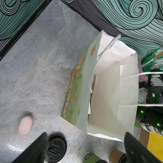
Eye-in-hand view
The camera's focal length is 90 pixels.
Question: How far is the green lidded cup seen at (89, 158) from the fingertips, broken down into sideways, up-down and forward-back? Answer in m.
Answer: For the jaws to reach the green lidded cup seen at (89, 158), they need to travel 0.016 m right, 0.310 m down and 0.134 m forward.

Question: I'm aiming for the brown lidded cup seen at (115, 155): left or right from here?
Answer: With the gripper as reference, the brown lidded cup seen at (115, 155) sits to the right.

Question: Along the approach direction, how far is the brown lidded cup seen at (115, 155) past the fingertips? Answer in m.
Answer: Along the gripper's pointing direction, the brown lidded cup seen at (115, 155) lies ahead of the fingertips by 0.161 m.

